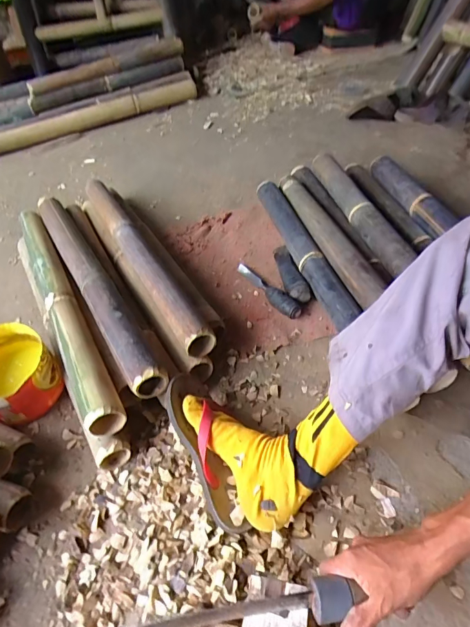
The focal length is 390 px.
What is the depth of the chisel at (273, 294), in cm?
81.5
